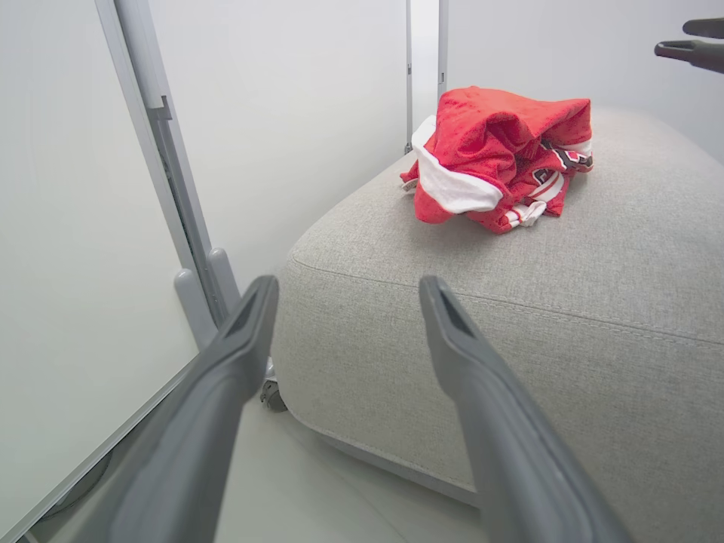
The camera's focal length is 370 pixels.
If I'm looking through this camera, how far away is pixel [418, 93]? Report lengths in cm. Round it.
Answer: 150 cm
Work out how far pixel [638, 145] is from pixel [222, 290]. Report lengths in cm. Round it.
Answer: 74 cm
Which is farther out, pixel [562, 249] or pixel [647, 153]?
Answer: pixel [647, 153]
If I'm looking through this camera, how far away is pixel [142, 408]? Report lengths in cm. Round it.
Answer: 58 cm
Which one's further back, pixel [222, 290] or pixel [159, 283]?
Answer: pixel [222, 290]
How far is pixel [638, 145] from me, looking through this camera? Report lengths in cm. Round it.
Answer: 54 cm
